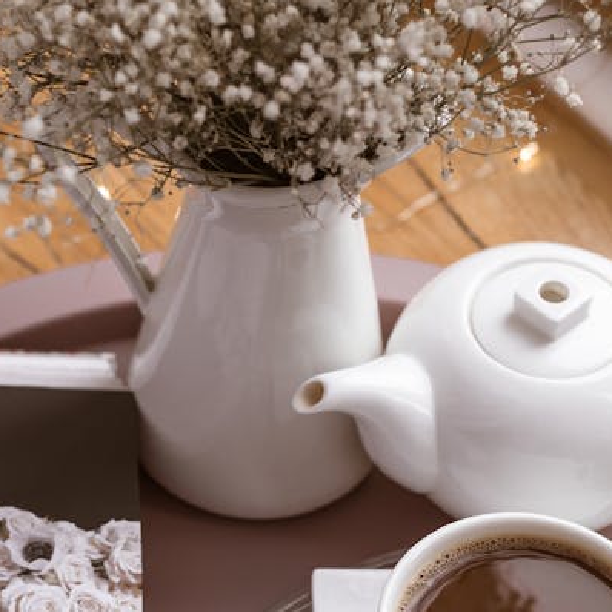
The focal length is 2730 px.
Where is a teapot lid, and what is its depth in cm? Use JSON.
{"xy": [551, 317], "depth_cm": 105.9}
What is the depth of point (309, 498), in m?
1.15
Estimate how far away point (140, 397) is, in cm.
113.6
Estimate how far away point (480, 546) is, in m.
1.05
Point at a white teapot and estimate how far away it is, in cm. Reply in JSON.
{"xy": [535, 382], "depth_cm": 105.7}
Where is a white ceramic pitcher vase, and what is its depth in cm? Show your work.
Position in the image: (251, 348)
Edges: (237, 514), (262, 189)
Size in the image = sqrt((262 - 237)**2 + (514 - 189)**2) = 326 px
Real size ~ 13.0 cm
Depth = focal length * real size / size in the image = 2730 * 13.0 / 326 = 108.9 cm
